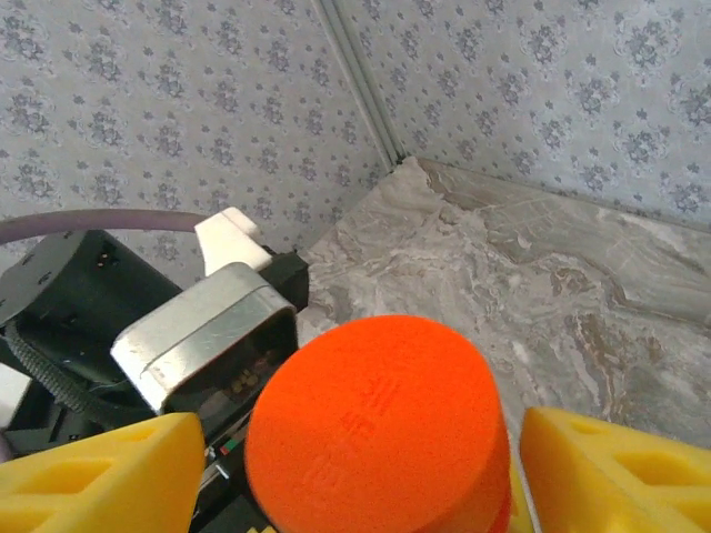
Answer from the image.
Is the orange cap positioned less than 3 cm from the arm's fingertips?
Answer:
yes
